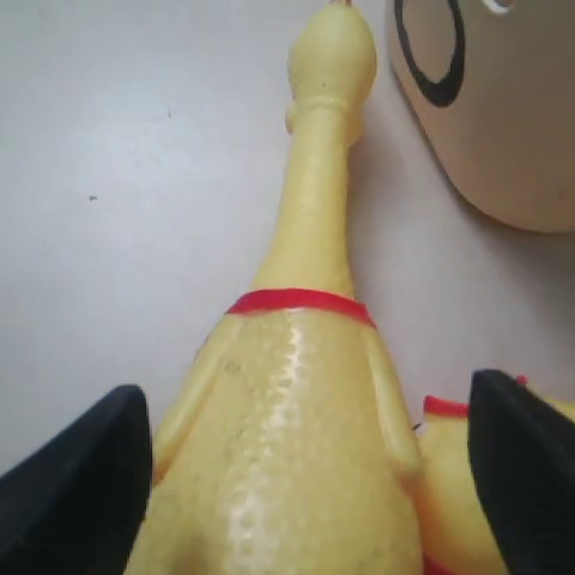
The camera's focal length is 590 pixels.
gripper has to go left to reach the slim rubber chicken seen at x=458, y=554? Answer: no
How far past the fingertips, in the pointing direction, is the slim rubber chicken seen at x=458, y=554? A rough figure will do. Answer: Still 0.02 m.
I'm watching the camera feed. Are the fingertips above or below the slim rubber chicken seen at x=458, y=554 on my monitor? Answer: The fingertips appear above the slim rubber chicken seen at x=458, y=554 in the image.
